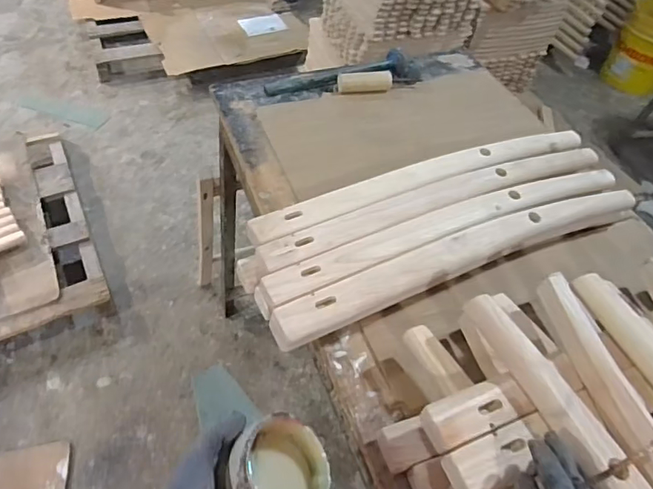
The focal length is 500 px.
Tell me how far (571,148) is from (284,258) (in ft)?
1.86

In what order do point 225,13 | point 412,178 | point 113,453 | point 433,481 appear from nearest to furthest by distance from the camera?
point 433,481
point 412,178
point 113,453
point 225,13

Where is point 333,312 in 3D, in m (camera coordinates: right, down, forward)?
(0.006, 0.079, 0.614)

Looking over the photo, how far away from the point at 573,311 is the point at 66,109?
2132mm

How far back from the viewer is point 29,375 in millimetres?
1355

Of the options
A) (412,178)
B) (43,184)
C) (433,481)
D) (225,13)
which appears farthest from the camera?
(225,13)

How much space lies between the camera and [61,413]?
1306 mm

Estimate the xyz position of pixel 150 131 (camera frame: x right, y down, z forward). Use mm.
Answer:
(-736, -474, 1979)

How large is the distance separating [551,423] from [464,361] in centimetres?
15.0

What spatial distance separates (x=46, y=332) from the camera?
1.42 m

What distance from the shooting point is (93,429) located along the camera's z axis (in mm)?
1301

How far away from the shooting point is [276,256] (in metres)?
0.65

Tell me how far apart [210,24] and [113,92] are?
59.4 centimetres

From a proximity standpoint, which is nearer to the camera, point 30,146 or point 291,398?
point 291,398

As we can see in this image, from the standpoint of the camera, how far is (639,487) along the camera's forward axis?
501 millimetres

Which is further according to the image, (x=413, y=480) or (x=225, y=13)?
(x=225, y=13)

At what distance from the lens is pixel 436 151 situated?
986mm

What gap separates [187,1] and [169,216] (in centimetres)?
137.6

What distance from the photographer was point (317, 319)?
0.60 metres

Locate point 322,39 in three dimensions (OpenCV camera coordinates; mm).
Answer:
(-22, -846, 1984)

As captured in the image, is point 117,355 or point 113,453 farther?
point 117,355

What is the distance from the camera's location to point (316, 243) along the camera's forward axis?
0.68 meters

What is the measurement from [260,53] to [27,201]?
1.23 metres
